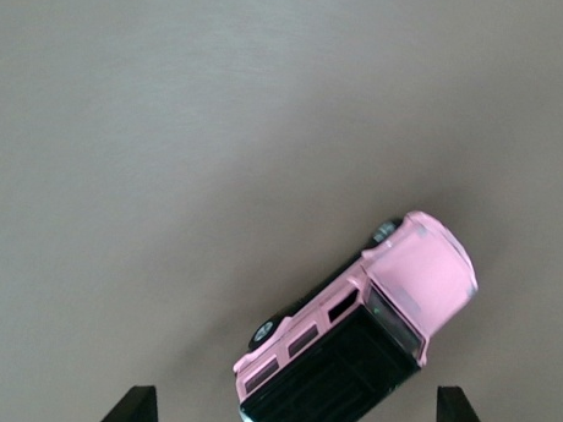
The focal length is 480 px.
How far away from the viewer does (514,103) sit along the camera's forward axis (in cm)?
23.0

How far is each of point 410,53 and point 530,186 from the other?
0.094m

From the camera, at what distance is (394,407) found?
0.859ft

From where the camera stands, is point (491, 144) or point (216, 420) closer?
point (491, 144)

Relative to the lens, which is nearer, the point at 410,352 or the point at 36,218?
the point at 410,352

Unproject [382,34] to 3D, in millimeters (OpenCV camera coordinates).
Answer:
(49, -85, 224)

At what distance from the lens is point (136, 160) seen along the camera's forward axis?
0.236 m

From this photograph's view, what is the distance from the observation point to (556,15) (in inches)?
8.73

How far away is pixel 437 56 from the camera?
0.741 feet

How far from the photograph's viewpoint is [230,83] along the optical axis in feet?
0.751

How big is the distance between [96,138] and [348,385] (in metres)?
0.163

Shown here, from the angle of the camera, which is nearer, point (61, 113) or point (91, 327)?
point (61, 113)

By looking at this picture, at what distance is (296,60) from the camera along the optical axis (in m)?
0.227

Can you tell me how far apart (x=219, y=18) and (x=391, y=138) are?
9.9 cm

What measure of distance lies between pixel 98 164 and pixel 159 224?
0.131 feet

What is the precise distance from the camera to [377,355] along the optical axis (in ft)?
0.660

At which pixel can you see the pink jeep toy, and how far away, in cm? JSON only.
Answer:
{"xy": [355, 340], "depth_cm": 20.0}

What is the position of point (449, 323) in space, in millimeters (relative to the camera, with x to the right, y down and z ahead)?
(93, 62, 252)
